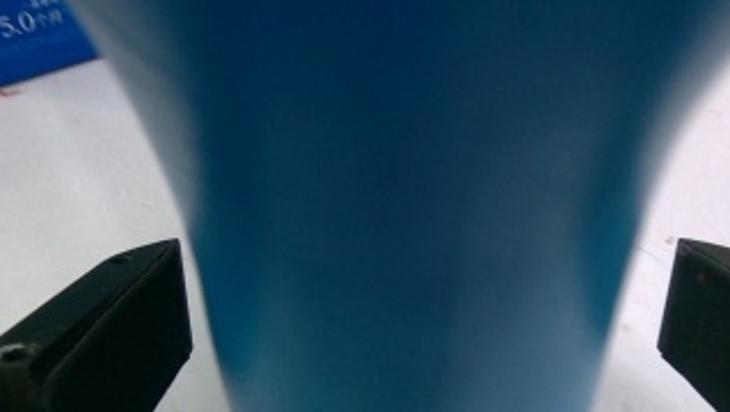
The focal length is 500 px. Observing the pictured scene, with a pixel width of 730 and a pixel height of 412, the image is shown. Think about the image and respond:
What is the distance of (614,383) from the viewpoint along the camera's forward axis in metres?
0.137

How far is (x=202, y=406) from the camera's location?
0.143 metres

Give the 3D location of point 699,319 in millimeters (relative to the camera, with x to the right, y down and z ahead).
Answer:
(58, 20, 83)

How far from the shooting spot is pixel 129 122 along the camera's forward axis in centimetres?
26.0

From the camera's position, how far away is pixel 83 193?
8.65 inches

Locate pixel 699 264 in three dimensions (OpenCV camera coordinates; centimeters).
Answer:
(5.8, 1.0, 8.3)

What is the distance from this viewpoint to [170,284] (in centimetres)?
8.7

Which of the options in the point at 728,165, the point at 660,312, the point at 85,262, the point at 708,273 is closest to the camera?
the point at 708,273

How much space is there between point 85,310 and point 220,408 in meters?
0.087

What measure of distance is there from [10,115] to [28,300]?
0.471ft

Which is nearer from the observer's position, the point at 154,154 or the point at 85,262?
the point at 85,262

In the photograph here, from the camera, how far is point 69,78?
0.298 metres

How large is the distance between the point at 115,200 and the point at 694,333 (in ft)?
0.694

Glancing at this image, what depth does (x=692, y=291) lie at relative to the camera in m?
0.085

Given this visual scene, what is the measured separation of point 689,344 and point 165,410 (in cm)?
13.4

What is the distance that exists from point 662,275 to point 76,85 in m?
0.310

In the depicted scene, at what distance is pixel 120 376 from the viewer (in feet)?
0.231

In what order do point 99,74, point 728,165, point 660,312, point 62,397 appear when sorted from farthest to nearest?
point 99,74
point 728,165
point 660,312
point 62,397

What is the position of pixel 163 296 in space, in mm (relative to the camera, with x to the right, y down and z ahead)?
(-34, 15, 84)

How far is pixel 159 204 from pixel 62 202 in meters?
0.043

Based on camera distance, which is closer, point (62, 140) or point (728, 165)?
point (728, 165)

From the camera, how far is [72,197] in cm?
21.8

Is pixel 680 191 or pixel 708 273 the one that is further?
pixel 680 191
